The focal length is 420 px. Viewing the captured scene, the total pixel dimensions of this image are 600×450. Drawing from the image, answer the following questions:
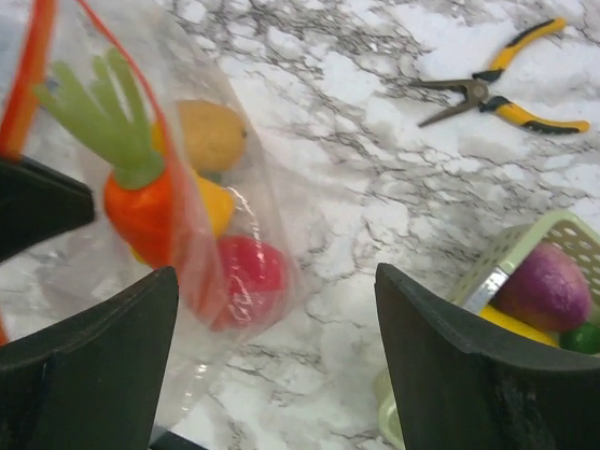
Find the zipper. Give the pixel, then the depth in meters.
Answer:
(26, 76), 0.152 meters

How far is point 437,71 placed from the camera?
1.289 feet

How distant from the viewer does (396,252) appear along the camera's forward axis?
38.6 cm

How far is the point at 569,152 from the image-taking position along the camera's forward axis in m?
0.393

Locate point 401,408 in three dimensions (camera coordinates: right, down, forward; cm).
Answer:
(2.8, 5.0, 11.7)

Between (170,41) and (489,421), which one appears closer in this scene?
(489,421)

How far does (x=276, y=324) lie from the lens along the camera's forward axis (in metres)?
0.381

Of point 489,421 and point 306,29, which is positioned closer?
point 489,421

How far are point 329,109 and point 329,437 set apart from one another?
0.976 feet

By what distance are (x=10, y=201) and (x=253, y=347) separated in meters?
0.260

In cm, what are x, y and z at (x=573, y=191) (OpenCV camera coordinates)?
(25.3, -3.1, 39.1)

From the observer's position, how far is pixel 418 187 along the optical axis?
0.389 metres

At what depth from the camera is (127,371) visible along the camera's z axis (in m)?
0.103

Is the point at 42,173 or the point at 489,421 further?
the point at 42,173

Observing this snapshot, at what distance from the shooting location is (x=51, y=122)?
384 millimetres

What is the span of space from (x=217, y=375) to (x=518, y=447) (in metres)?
0.350

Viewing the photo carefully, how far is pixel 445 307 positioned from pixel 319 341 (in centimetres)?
29.4

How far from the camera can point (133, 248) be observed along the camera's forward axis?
0.663ft

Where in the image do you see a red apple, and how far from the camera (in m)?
(253, 276), 0.309 m
